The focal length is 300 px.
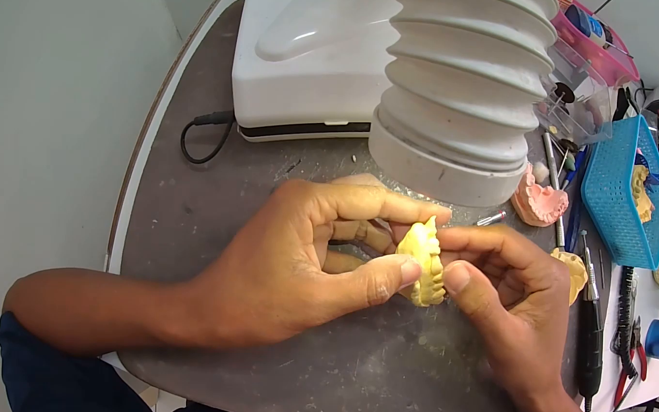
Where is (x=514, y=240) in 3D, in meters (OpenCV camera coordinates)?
(0.102, 0.016, 0.142)

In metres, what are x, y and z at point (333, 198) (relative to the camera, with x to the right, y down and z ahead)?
(0.002, -0.004, 0.144)

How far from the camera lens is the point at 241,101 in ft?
0.556

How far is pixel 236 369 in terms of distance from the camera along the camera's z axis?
18.5 cm

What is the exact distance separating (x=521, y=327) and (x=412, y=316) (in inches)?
3.52

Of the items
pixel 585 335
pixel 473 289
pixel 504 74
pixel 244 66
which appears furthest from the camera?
pixel 585 335

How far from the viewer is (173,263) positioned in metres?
0.199

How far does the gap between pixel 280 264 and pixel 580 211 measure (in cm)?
28.9

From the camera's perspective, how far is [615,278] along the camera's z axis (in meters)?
0.218

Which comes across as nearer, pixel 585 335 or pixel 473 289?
pixel 473 289

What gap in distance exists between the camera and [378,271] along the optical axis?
13.0 centimetres

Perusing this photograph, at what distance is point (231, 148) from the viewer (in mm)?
221

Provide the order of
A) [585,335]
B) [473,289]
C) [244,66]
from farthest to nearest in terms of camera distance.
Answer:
[585,335] → [244,66] → [473,289]

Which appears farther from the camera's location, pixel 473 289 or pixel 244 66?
pixel 244 66

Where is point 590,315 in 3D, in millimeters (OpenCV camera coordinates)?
(254, 95, 191)

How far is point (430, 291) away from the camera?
0.155 m

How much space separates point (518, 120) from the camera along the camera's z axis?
0.074 metres

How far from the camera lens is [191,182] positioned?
0.213 m

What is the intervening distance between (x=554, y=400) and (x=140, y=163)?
0.361 meters

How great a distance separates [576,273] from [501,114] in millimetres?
222

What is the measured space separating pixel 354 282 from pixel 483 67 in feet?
0.326

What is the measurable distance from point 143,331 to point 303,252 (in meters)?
0.102
